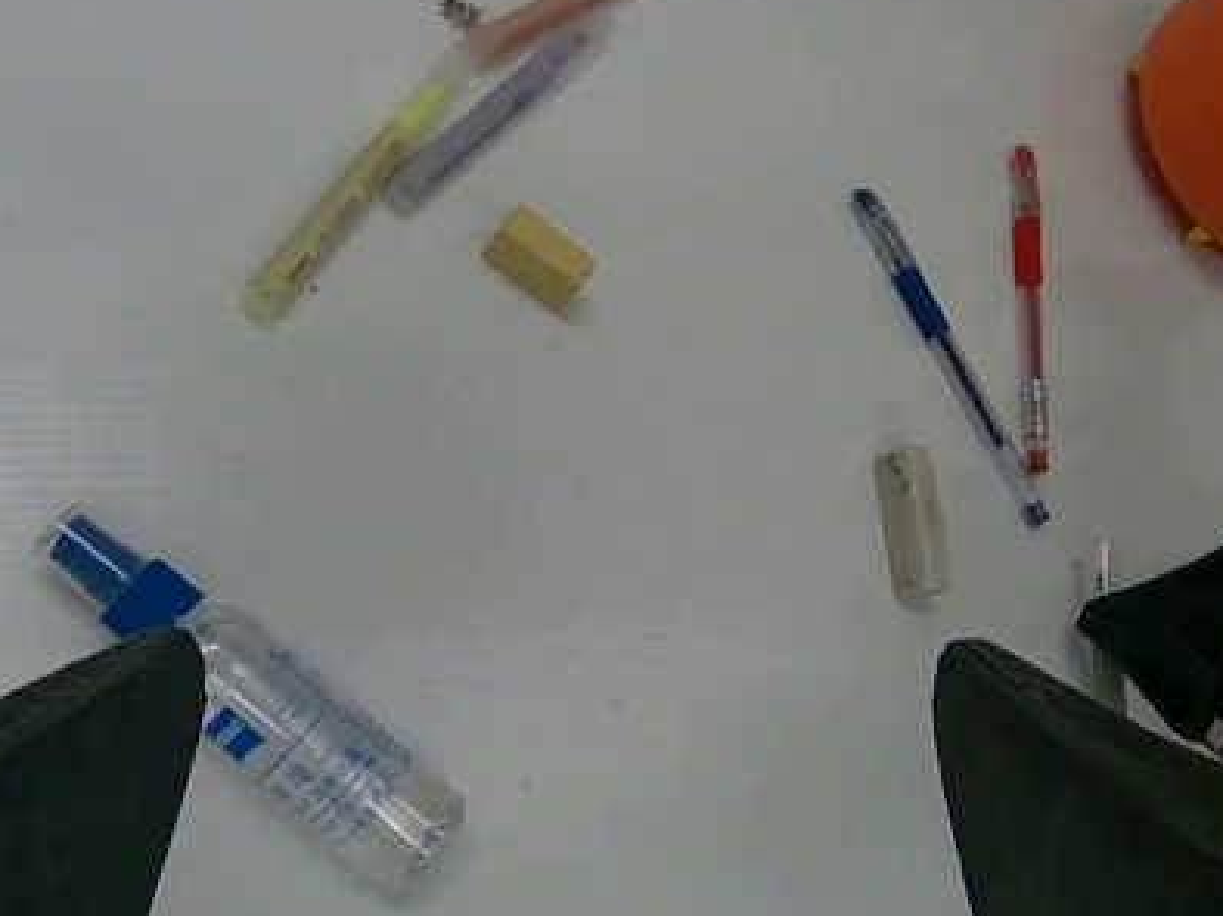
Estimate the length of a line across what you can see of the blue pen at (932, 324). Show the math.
Physical size ~ 15.0 cm
Endpoints: (857, 189), (1043, 523)
Size in the image = sqrt((1043 - 857)**2 + (523 - 189)**2) = 382 px
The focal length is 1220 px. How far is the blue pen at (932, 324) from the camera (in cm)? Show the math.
Depth = focal length * physical size / size in the image = 1220 * 15.0 / 382 = 47.9 cm
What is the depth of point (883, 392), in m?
0.461
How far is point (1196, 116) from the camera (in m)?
0.527
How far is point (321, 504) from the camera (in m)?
0.357
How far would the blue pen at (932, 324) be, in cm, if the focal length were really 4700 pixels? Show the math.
Depth = focal length * physical size / size in the image = 4700 * 15.0 / 382 = 184.6 cm
